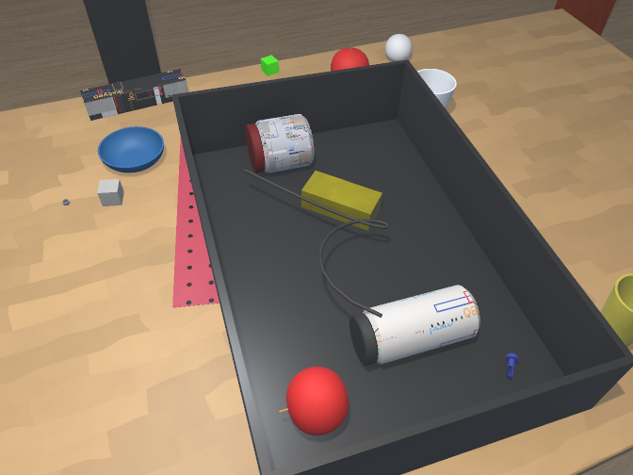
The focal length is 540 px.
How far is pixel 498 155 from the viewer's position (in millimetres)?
952

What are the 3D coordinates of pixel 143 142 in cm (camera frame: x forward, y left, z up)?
(94.0, 29.7, 16.3)

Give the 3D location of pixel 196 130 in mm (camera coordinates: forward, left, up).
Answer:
(897, 197, 176)

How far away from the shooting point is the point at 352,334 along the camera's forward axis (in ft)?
2.228

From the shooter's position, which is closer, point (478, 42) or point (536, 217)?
point (536, 217)

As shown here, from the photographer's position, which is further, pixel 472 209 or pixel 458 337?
pixel 472 209

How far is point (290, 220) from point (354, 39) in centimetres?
219.6

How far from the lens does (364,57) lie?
103.7cm

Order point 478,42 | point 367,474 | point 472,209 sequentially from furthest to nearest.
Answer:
1. point 478,42
2. point 472,209
3. point 367,474

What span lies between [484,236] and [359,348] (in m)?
0.271

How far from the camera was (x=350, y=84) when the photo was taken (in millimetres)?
921

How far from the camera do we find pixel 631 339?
0.665 m

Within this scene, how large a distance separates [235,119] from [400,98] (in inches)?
11.75

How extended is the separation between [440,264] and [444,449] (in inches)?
11.26

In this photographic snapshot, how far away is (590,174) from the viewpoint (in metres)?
0.925

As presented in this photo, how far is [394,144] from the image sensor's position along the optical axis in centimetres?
96.1

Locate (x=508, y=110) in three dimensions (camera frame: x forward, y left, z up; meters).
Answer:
(1.041, -0.373, 0.246)

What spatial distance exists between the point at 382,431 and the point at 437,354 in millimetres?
126

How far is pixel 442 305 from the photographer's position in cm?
65.6

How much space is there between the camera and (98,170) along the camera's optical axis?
35.69 inches

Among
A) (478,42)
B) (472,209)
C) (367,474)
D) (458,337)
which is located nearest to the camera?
(367,474)

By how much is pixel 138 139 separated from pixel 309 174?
0.302 meters
